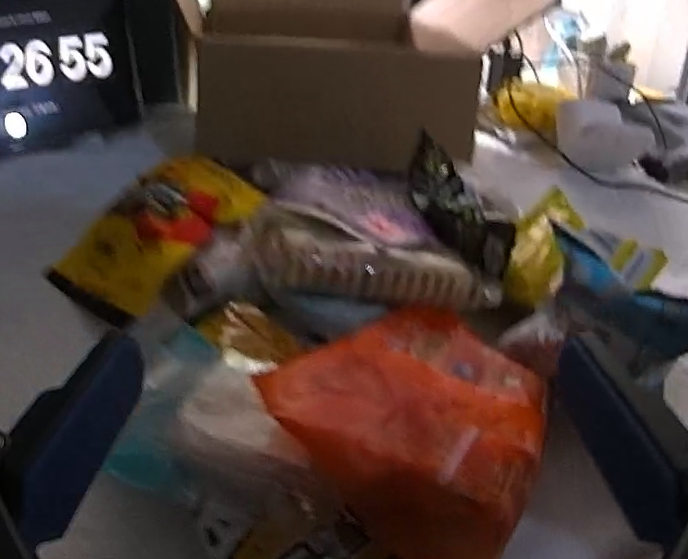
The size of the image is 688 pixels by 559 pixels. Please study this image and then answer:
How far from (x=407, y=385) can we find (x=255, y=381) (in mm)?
55

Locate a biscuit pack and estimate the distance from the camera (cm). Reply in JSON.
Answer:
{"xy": [367, 263], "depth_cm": 25.9}

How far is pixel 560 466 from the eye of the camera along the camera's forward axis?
0.235 m

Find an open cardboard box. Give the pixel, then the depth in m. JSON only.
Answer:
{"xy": [337, 78], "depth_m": 0.406}

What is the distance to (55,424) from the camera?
73mm

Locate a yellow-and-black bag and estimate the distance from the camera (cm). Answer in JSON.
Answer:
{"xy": [152, 232], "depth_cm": 29.8}

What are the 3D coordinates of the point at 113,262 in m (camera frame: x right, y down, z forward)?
(-0.149, -0.007, 0.301)

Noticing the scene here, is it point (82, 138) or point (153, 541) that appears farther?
point (82, 138)

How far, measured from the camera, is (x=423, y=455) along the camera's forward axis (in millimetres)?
151

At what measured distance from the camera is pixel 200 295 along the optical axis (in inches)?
11.36

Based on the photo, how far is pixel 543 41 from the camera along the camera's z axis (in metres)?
0.622

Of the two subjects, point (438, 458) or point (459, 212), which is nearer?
point (438, 458)

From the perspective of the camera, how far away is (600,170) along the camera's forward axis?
0.533 metres

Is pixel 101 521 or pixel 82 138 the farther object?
pixel 82 138

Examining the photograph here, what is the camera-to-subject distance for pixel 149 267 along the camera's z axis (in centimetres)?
28.5

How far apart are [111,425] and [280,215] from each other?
205 mm

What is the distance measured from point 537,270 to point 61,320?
0.298m

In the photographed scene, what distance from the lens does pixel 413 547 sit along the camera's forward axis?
0.149 meters

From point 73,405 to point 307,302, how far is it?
0.608 ft

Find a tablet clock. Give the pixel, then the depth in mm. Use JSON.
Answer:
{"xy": [28, 75], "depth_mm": 419}

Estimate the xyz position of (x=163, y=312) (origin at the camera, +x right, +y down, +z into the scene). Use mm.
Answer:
(-109, 23, 291)

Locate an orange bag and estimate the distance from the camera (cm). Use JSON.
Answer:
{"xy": [422, 430], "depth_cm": 16.1}
